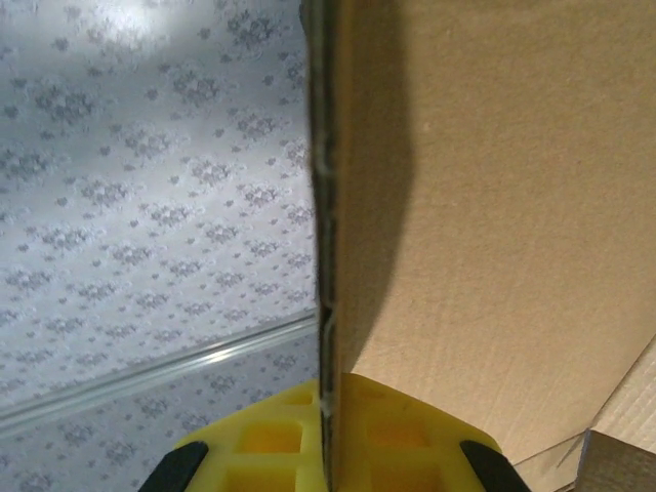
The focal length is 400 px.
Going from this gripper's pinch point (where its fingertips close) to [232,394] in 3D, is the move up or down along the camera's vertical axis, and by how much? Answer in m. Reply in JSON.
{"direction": "down", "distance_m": 0.254}

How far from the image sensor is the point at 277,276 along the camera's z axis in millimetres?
749

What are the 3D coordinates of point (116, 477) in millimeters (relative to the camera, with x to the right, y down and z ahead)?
(-364, 394, 676)

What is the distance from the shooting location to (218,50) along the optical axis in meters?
0.420

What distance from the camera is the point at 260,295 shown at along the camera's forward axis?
0.773 metres

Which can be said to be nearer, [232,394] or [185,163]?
[185,163]

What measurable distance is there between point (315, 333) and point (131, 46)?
2.127 feet

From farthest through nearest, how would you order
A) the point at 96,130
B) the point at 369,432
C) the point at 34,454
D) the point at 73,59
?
the point at 34,454 → the point at 96,130 → the point at 73,59 → the point at 369,432

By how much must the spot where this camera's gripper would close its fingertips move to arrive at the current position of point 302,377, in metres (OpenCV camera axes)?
(-0.055, 0.232, 0.720)

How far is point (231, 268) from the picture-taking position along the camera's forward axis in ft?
2.235

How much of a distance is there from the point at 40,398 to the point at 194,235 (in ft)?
1.504

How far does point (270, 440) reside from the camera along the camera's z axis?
0.073 m

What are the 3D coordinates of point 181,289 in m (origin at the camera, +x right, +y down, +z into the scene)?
(-0.248, 0.072, 0.671)

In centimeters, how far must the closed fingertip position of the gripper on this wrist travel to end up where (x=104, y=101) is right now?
43.9

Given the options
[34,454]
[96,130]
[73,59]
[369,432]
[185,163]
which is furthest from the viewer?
[34,454]

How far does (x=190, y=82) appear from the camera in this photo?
43.2 centimetres

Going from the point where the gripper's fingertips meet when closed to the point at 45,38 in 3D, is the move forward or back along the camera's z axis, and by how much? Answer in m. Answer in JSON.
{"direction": "forward", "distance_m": 0.262}

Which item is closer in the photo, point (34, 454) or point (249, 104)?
point (249, 104)

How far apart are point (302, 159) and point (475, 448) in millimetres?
534

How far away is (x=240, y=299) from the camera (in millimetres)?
754

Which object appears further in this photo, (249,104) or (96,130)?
(249,104)

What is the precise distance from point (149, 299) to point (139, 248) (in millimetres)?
124

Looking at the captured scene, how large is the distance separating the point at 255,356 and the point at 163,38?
0.623 meters

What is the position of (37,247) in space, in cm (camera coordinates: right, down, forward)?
(-37.2, 0.1, 50.4)

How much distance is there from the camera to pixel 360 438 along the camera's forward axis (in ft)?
0.224

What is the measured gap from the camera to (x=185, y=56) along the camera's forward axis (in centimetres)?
41.2

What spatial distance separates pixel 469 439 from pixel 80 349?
77.5 centimetres
